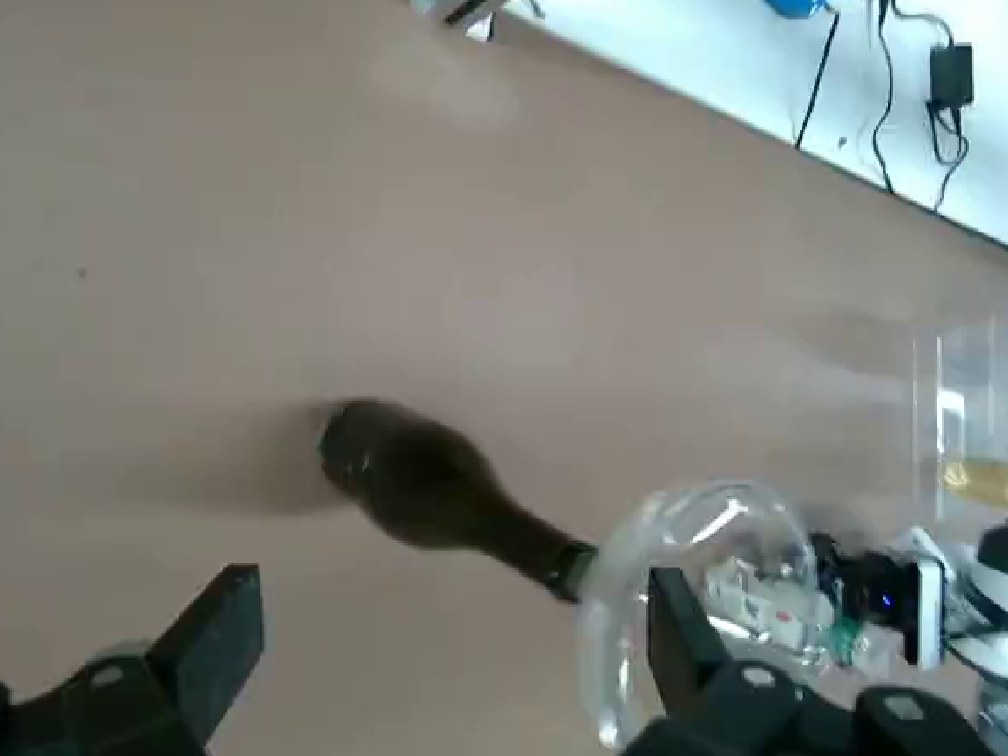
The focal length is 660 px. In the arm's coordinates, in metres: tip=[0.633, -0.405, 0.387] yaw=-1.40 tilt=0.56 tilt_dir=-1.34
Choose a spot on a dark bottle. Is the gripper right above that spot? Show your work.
Dark bottle: pixel (416, 476)
Going straight down, the gripper lands at: (212, 388)
Gap right in the image ≈ 0.092 m
Gap up in the image ≈ -0.042 m
Image right, in the arm's axes = (cos(yaw), sin(yaw)) = (cos(-1.40), sin(-1.40)) = (0.170, -0.985)
Image up, in the arm's axes = (-sin(yaw), cos(yaw)) = (0.985, 0.170)
Move = gap right × image right + gap up × image up = 0.092 × (0.170, -0.985) + (-0.042) × (0.985, 0.170) = (-0.026, -0.098) m
Target = tip + move = (0.633, -0.405) + (-0.026, -0.098) = (0.607, -0.503) m
Distance to move = √((-0.026)² + (-0.098)²) = 0.101 m
Lined up (within 0.02 m)? 0.101 ≥ 0.02, so no
